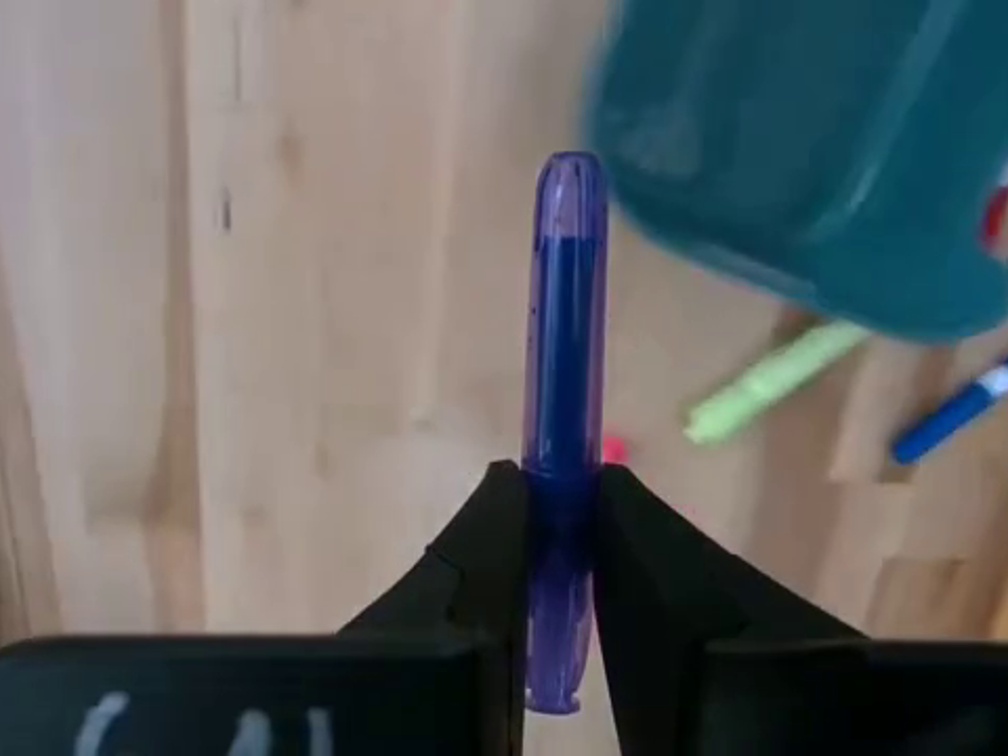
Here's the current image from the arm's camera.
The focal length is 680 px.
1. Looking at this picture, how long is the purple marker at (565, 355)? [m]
0.076
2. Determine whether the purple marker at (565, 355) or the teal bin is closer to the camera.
purple marker
